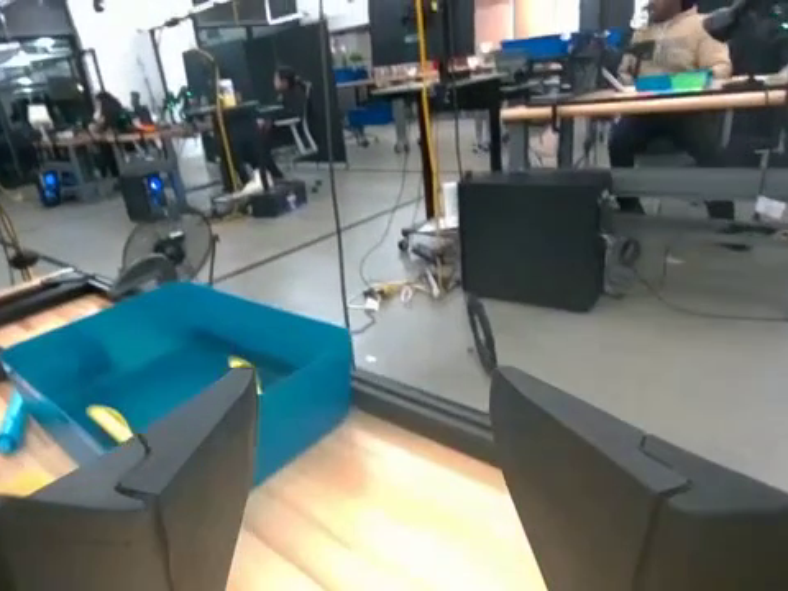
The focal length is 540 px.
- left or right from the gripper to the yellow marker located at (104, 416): left
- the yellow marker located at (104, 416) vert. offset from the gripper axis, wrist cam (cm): down by 18.3
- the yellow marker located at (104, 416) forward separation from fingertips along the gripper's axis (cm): 27.2
